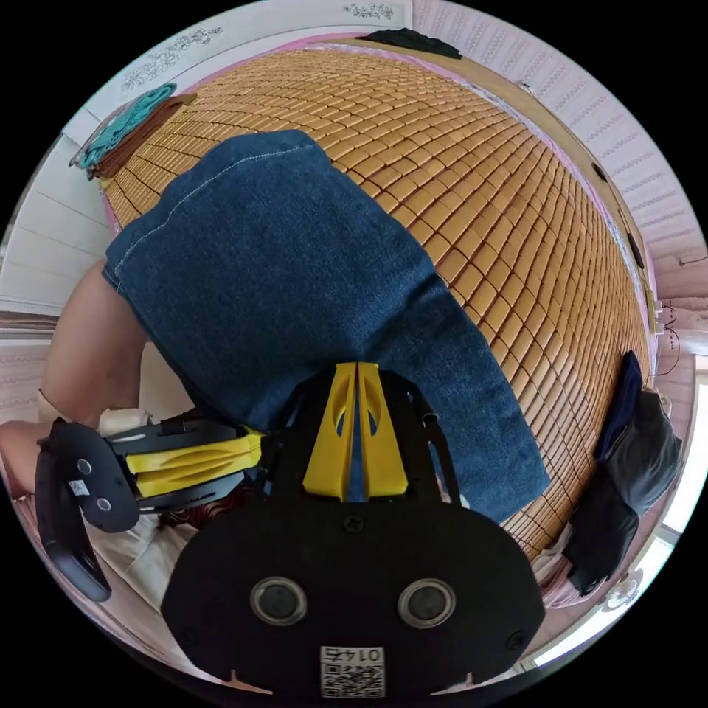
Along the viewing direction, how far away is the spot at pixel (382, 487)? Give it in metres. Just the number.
0.059
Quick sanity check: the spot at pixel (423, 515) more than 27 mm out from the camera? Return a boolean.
True
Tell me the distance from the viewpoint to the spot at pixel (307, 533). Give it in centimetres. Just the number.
4.1
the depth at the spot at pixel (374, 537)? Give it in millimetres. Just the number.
41
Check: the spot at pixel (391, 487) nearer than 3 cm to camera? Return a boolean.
False
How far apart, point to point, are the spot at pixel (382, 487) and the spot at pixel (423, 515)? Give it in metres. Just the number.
0.017
